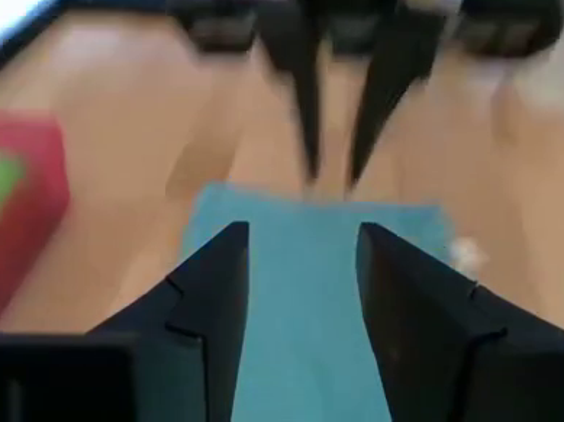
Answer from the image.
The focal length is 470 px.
> What's the vertical misalignment between the gripper heading and the teal towel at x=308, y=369, seen in the wrist cam? (in m) Answer in a sentence.
I'd say 0.152 m down.
> Does the teal towel sit on the left-hand side of the gripper in this picture?
No.
> How far is it, along the gripper's heading, from the fingertips to the teal towel? (in m) Tell me briefly.
0.123 m more.
